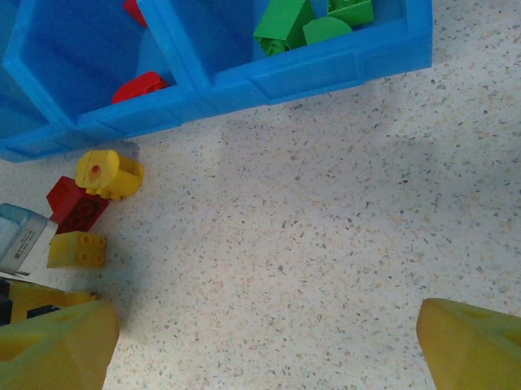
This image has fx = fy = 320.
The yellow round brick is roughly 48 mm across.
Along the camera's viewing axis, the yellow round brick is 293 mm out.
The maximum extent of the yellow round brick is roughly 67 mm.
